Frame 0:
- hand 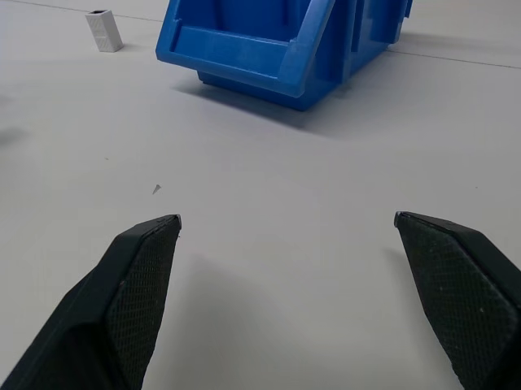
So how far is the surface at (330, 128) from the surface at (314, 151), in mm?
25
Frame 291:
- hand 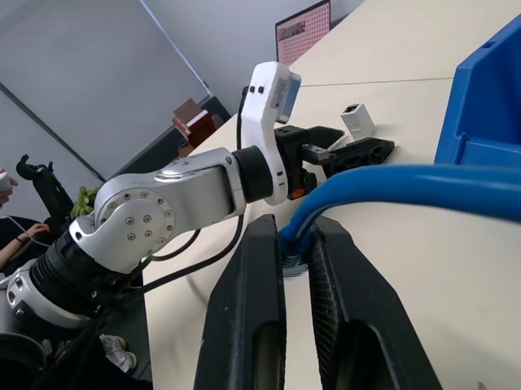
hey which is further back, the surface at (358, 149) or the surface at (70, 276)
surface at (358, 149)
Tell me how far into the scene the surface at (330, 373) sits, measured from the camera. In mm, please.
66
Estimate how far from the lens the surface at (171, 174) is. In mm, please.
242
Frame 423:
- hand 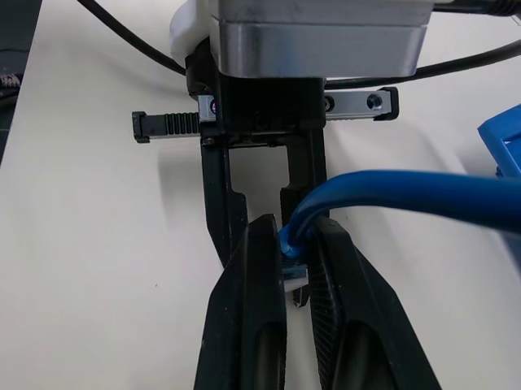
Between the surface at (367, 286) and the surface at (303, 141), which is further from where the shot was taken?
surface at (303, 141)
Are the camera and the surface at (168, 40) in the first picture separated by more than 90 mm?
Yes.
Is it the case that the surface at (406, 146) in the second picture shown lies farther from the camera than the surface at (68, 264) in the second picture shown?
Yes.
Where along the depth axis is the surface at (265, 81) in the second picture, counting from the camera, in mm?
245
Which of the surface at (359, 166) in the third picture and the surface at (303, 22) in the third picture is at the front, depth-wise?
surface at (303, 22) in the third picture
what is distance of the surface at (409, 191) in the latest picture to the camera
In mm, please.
50
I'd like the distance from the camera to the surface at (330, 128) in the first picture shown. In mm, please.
193
